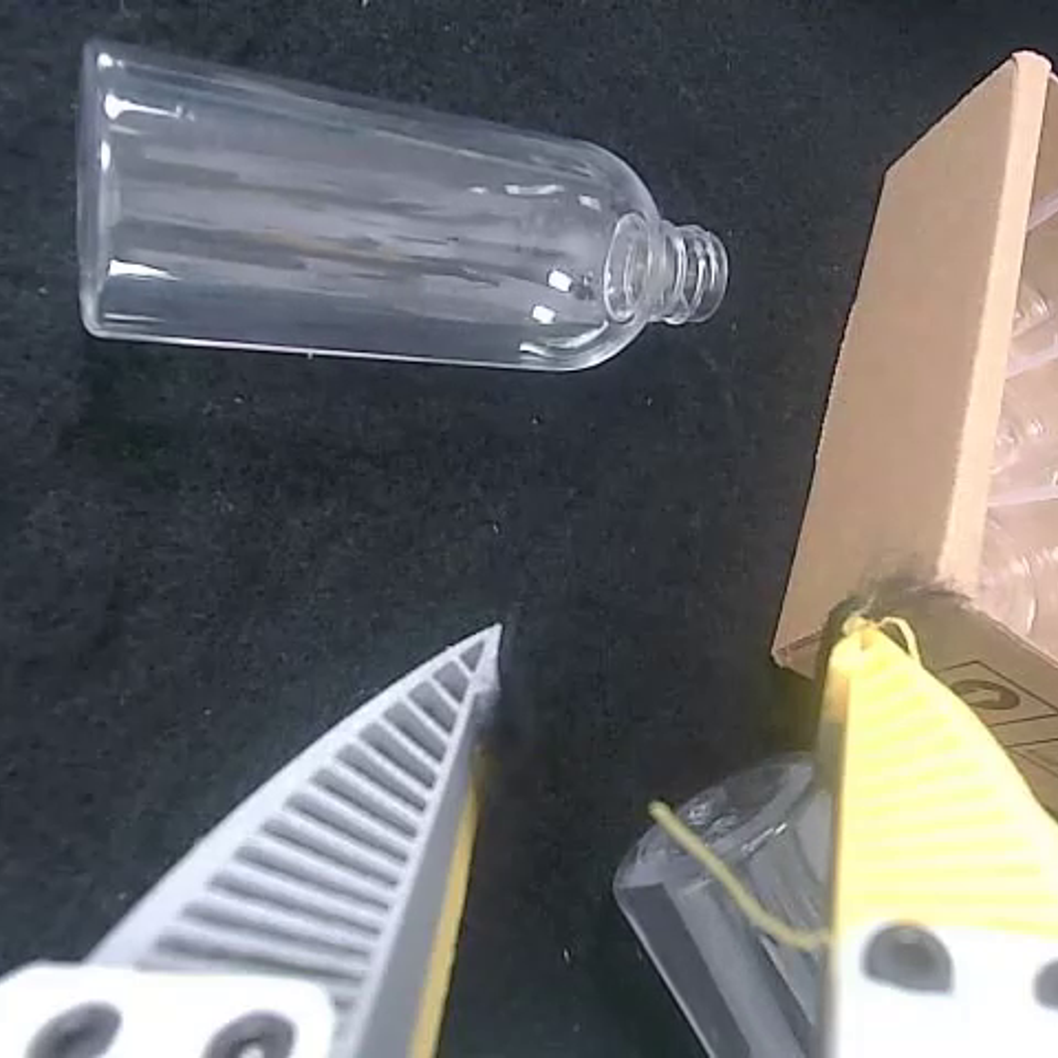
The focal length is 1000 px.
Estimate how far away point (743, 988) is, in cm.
15.0
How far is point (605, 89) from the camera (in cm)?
23.7
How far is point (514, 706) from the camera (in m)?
0.177
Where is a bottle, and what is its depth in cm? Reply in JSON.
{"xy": [263, 214], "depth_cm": 14.8}
